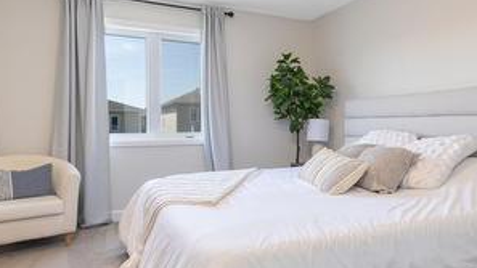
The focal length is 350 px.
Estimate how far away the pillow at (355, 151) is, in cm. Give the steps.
Opposite edges: (338, 151), (376, 144)
Actual size ≈ 28.6 cm
Apparent size = √((376 - 338)² + (151 - 144)²) = 39 px
Depth = focal length × actual size / apparent size = 350 × 28.6 / 39 = 256.7 cm
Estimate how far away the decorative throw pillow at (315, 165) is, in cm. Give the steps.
Opposite edges: (328, 148), (304, 181)
Actual size ≈ 29.4 cm
Apparent size = √((328 - 304)² + (181 - 148)²) = 41 px
Depth = focal length × actual size / apparent size = 350 × 29.4 / 41 = 251.0 cm
